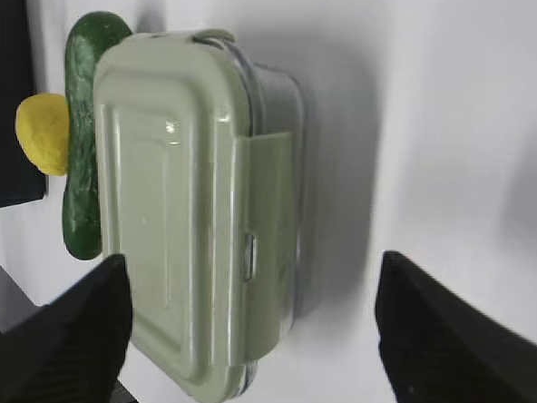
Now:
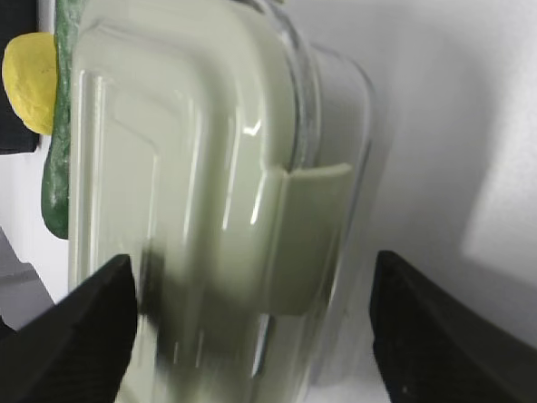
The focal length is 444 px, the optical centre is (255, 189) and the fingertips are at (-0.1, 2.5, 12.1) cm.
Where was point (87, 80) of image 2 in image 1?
[107, 111]
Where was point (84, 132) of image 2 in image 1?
[108, 147]
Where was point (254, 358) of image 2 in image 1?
[246, 264]
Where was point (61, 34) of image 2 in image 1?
[72, 88]
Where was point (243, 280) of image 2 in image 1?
[229, 216]
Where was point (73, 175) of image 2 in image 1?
[101, 183]
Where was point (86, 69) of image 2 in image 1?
[105, 103]
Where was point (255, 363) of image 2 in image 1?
[247, 269]
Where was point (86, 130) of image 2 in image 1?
[109, 145]
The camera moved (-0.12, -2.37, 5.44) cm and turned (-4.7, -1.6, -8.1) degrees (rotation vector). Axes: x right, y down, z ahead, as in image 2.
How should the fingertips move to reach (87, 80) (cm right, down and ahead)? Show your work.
Same point in image 1: (107, 111)
Lens distortion: small
Without the rotation = (107, 111) rotated by (4.7, 1.6, 8.1) degrees = (133, 54)
Disparity in x = 133 - 87 = 46 px
Pixels from centre = 133 - 255 = -122 px
Depth = (focal length · move right - pixels from centre · move ahead) / disparity = (444 · (-0.12) - (-122) · 5.44) / 46 = (-53.28 - (-663.68)) / 46 = 610.4 / 46 = 13.3 cm
Right of the camera = (x - centre x) · depth / focal length = (87 - 255) · 13.3 / 444 = -5.0 cm
Down from the camera = (y - centre y) · depth / focal length = (80 - 189) · 13.3 / 444 = -3.3 cm
From the fingertips = (right, down, depth) - fingertips = (-5.0, -3.3, 13.3) - (-0.1, 2.5, 12.1) = (-4.9, -5.8, 1.2) cm
Between the fingers? no
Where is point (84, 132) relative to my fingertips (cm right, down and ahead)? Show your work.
Same point in image 1: (108, 147)
Lens distortion: small
Without the rotation = (108, 147) rotated by (4.7, 1.6, 8.1) degrees = (130, 91)
Disparity in x = 130 - 84 = 46 px
Pixels from centre = 130 - 255 = -125 px
Depth = (focal length · move right - pixels from centre · move ahead) / disparity = (444 · (-0.12) - (-125) · 5.44) / 46 = (-53.28 - (-680)) / 46 = 626.72 / 46 = 13.6 cm
Right of the camera = (x - centre x) · depth / focal length = (84 - 255) · 13.6 / 444 = -5.2 cm
Down from the camera = (y - centre y) · depth / focal length = (132 - 189) · 13.6 / 444 = -1.7 cm
From the fingertips = (right, down, depth) - fingertips = (-5.2, -1.7, 13.6) - (-0.1, 2.5, 12.1) = (-5.1, -4.2, 1.5) cm
Between the fingers? no
